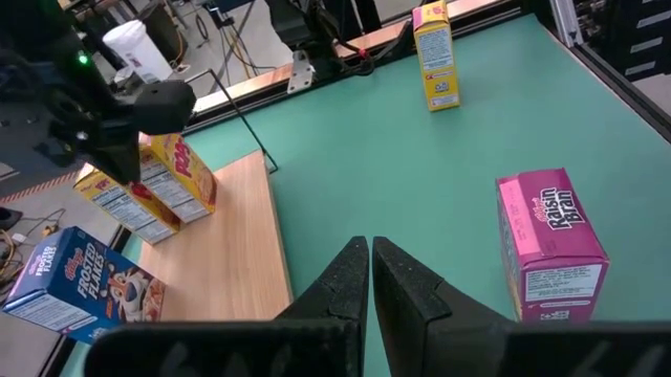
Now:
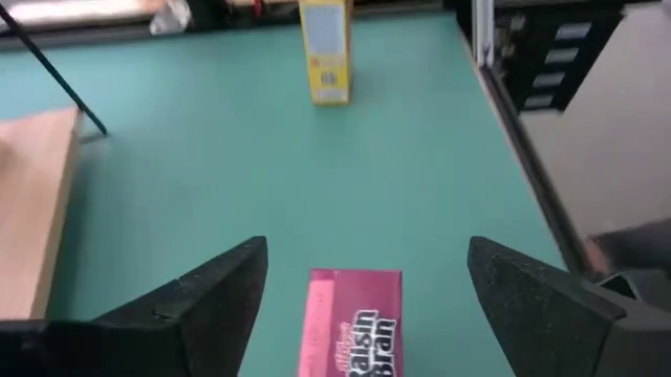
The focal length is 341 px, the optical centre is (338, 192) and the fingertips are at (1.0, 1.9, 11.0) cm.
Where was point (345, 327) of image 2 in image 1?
[535, 199]
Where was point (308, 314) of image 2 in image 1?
[505, 201]
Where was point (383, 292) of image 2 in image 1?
[555, 179]
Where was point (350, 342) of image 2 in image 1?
[543, 206]
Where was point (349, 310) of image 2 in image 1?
[535, 191]
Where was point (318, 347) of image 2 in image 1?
[520, 214]
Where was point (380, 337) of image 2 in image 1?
[563, 200]
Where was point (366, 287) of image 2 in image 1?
[542, 178]
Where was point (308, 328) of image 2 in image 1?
[509, 206]
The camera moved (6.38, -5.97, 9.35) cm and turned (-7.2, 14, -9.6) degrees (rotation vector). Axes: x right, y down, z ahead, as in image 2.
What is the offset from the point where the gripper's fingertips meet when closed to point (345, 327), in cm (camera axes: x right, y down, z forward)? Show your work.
Same point in image 1: (535, 199)
Lens distortion: small
With the camera's turn undone = (535, 199) rotated by (7.2, -14, 9.6) degrees = (436, 181)
Parallax in y = 181 - 327 = -146 px
Pixels from centre = 181 - 192 = -11 px
Depth = (focal length * move down - pixels from centre * move ahead) / parallax = (341 * (-5.97) - (-11) * 9.35) / (-146) = (-2035.77 - (-102.85)) / (-146) = -1932.92 / (-146) = 13.2 cm
Right of the camera = (x - centre x) * depth / focal length = (345 - 338) * 13.2 / 341 = 0.3 cm
Down from the camera = (y - centre y) * depth / focal length = (327 - 192) * 13.2 / 341 = 5.2 cm
From the fingertips = (right, down, depth) - fingertips = (0.3, 5.2, 13.2) - (1.0, 1.9, 11.0) = (-0.7, 3.3, 2.2) cm
Between the fingers? no
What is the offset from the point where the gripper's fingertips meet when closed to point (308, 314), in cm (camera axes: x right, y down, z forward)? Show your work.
Same point in image 1: (505, 201)
Lens distortion: small
With the camera's turn undone = (505, 201) rotated by (7.2, -14, 9.6) degrees = (411, 178)
Parallax in y = 178 - 314 = -136 px
Pixels from centre = 178 - 192 = -14 px
Depth = (focal length * move down - pixels from centre * move ahead) / parallax = (341 * (-5.97) - (-14) * 9.35) / (-136) = (-2035.77 - (-130.9)) / (-136) = -1904.87 / (-136) = 14.0 cm
Right of the camera = (x - centre x) * depth / focal length = (308 - 338) * 14.0 / 341 = -1.2 cm
Down from the camera = (y - centre y) * depth / focal length = (314 - 192) * 14.0 / 341 = 5.0 cm
From the fingertips = (right, down, depth) - fingertips = (-1.2, 5.0, 14.0) - (1.0, 1.9, 11.0) = (-2.2, 3.1, 3.0) cm
Between the fingers? no
